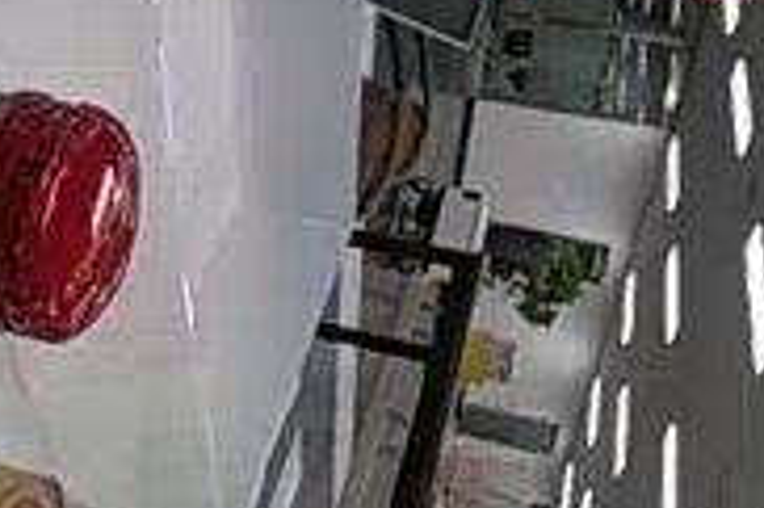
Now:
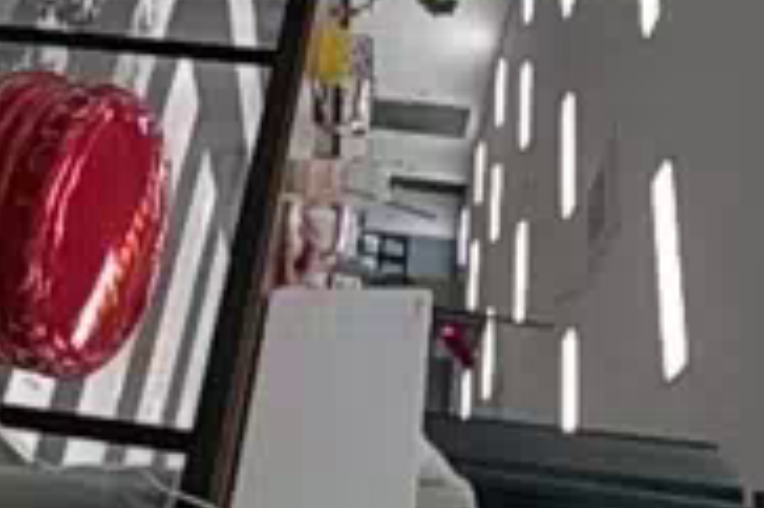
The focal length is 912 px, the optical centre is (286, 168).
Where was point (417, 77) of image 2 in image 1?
[510, 385]
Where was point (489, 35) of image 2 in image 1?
[585, 352]
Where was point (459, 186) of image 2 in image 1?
out of view
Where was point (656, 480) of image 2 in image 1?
out of view
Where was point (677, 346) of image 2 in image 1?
out of view
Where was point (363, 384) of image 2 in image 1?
out of view
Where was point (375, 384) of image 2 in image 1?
out of view
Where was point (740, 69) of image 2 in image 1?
out of view
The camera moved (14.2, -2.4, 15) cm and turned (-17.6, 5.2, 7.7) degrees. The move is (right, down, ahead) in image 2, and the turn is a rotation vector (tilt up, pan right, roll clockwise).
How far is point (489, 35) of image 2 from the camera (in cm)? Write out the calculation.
In image 1: (585, 352)
Lens distortion: small
With the camera's turn undone = (585, 352) rotated by (17.6, -5.2, -7.7) degrees = (496, 34)
Shift in x = 496 − 489 = 7 px, too small to triangulate
Depth by eye ≈ 949.3 cm
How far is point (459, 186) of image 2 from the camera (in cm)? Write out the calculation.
In image 1: out of view, so can't triangulate
Depth by eye ≈ 950.8 cm
